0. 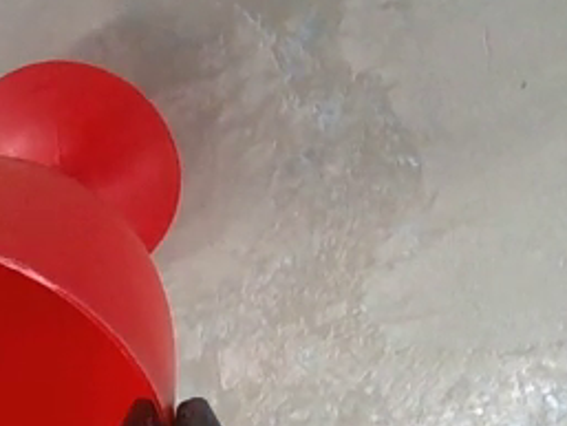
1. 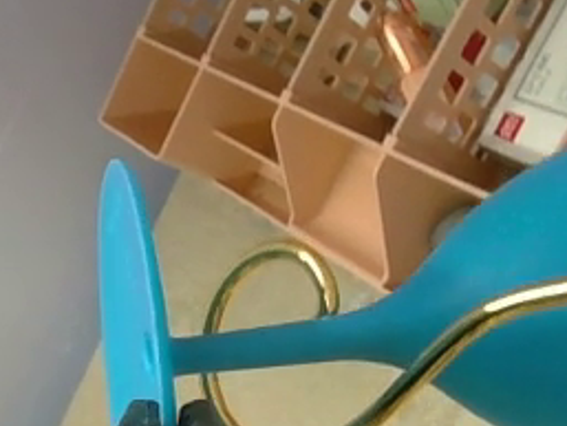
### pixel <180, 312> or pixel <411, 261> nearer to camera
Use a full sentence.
Of pixel <180, 312> and pixel <411, 261>, the camera is closer to pixel <411, 261>.

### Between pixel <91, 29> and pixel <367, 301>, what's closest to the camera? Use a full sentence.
Between pixel <91, 29> and pixel <367, 301>, the one more in the foreground is pixel <367, 301>.

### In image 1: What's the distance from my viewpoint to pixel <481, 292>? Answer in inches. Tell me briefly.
Pixel <481, 292> lies at roughly 6.7in from the camera.

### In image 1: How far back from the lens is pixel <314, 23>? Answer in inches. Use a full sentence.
As far as I can tell, pixel <314, 23> is 22.5in from the camera.

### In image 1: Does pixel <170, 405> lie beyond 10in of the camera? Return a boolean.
False

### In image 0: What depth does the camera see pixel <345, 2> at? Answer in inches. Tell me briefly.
The camera is separated from pixel <345, 2> by 12.1in.

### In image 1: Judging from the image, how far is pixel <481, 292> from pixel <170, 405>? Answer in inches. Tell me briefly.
From pixel <481, 292> to pixel <170, 405> it is 2.7in.

